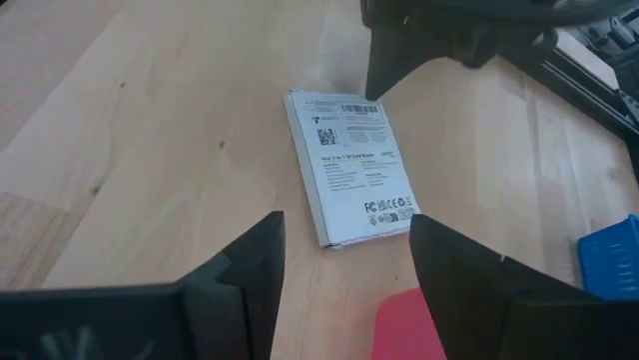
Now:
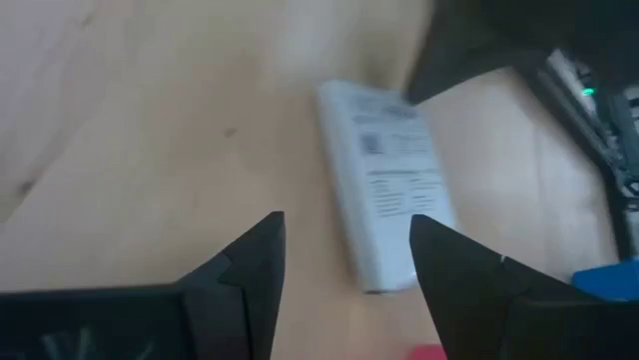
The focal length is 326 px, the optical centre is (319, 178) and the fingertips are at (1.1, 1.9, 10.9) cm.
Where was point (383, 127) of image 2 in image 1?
[340, 123]
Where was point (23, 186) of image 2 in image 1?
[94, 190]
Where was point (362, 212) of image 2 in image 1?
[318, 189]
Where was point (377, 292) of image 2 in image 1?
[329, 246]
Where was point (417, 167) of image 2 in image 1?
[373, 151]
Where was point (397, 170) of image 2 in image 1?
[351, 155]
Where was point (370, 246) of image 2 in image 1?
[324, 213]
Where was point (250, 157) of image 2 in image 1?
[235, 159]
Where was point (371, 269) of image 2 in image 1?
[325, 230]
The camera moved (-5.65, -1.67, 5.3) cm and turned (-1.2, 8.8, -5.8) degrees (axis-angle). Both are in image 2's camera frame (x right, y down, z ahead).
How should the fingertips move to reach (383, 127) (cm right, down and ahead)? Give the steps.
Match in image 1: (340, 123)
Lens distortion: small
With the camera's turn undone = (340, 123) rotated by (1.2, -8.8, 5.8) degrees = (296, 116)
Disparity in x = 296 − 383 = -87 px
Pixels from centre = 296 − 319 = -23 px
Depth = (focal length × move right − pixels from centre × move ahead) / disparity = (326 × (-5.65) − (-23) × 5.3) / (-87) = (-1841.9 − (-121.9)) / (-87) = -1720 / (-87) = 19.8 cm
Right of the camera = (x − centre x) × depth / focal length = (383 − 319) × 19.8 / 326 = 3.9 cm
Down from the camera = (y − centre y) × depth / focal length = (127 − 178) × 19.8 / 326 = -3.1 cm
From the fingertips = (right, down, depth) − fingertips = (3.9, -3.1, 19.8) − (1.1, 1.9, 10.9) = (2.8, -5.0, 8.9) cm
Between the fingers? no
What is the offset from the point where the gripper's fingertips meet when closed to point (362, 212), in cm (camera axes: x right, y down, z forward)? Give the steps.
Match in image 1: (318, 189)
Lens distortion: small
With the camera's turn undone = (318, 189) rotated by (1.2, -8.8, 5.8) degrees = (267, 180)
Disparity in x = 267 − 362 = -95 px
Pixels from centre = 267 − 319 = -52 px
Depth = (focal length × move right − pixels from centre × move ahead) / disparity = (326 × (-5.65) − (-52) × 5.3) / (-95) = (-1841.9 − (-275.6)) / (-95) = -1566.3 / (-95) = 16.5 cm
Right of the camera = (x − centre x) × depth / focal length = (362 − 319) × 16.5 / 326 = 2.2 cm
Down from the camera = (y − centre y) × depth / focal length = (212 − 178) × 16.5 / 326 = 1.7 cm
From the fingertips = (right, down, depth) − fingertips = (2.2, 1.7, 16.5) − (1.1, 1.9, 10.9) = (1.1, -0.2, 5.6) cm
Between the fingers? no
